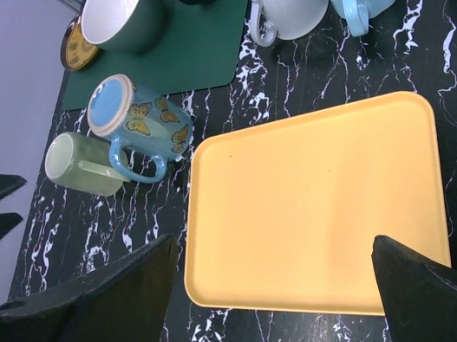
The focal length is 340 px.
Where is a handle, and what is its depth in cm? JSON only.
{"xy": [267, 40], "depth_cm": 44.0}
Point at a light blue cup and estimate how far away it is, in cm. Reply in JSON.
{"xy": [128, 115], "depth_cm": 40.7}
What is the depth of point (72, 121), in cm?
67.2
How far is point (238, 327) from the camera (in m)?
0.396
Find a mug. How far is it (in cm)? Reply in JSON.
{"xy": [292, 9], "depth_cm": 40.6}
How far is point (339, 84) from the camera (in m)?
0.396
